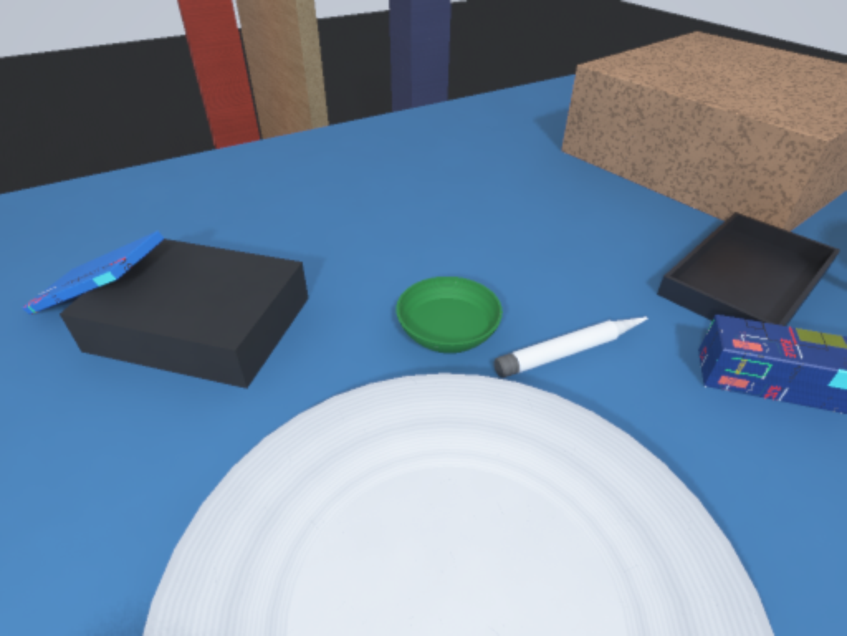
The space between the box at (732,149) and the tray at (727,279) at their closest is 5 mm.
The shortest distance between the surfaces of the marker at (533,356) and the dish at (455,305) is 13 mm.
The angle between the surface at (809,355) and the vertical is 89°.
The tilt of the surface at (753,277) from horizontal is 0°.
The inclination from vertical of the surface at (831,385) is 0°.
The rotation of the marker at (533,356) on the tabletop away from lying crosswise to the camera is 24°.
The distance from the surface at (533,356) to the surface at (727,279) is 172 mm.
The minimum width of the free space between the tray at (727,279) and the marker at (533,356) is 35 mm.
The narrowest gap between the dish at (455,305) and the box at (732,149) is 229 mm.
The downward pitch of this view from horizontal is 41°.
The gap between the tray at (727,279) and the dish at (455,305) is 115 mm.
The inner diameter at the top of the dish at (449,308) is 62 mm.
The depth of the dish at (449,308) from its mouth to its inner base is 12 mm.
